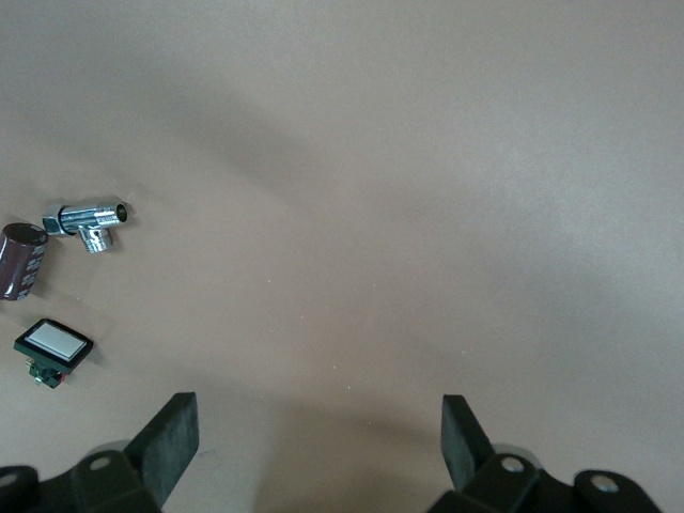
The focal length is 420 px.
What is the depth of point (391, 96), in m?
0.291
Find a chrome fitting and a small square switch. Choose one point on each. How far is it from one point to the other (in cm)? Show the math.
Chrome fitting: at (88, 222), depth ≈ 31.7 cm
Small square switch: at (51, 346), depth ≈ 35.7 cm
Difference in the image plane ≈ 11.9 cm
Depth difference = 35.7 - 31.7 = 4.0 cm
Total distance = √(difference in the image plane² + depth difference²) = √(11.9² + 4.0²) = 12.6 cm
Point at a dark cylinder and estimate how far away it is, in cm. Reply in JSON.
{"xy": [21, 259], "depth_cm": 32.7}
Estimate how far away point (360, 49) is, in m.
0.280
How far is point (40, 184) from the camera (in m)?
0.327
